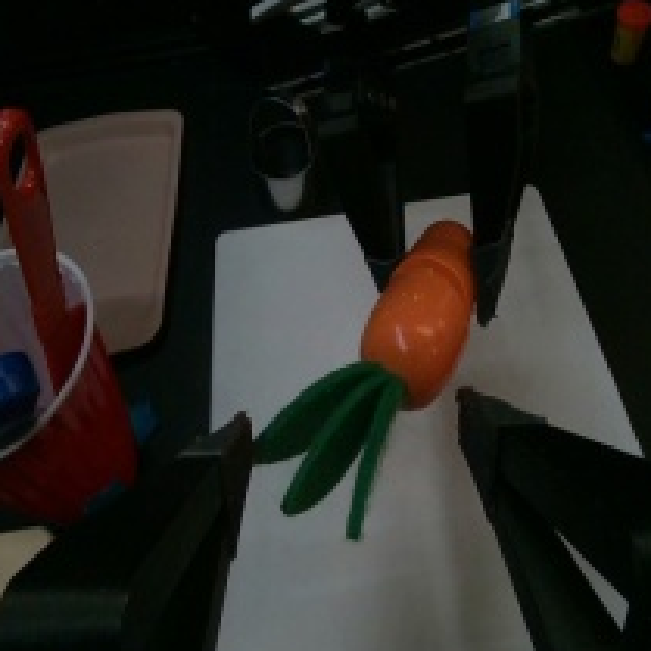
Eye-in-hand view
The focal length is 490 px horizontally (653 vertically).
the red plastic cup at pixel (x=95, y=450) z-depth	266 mm
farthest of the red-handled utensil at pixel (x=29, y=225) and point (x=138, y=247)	point (x=138, y=247)
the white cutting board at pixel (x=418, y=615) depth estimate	274 mm
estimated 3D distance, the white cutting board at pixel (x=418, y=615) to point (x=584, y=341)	193 mm
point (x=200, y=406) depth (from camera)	350 mm
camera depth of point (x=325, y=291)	387 mm
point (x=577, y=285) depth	371 mm
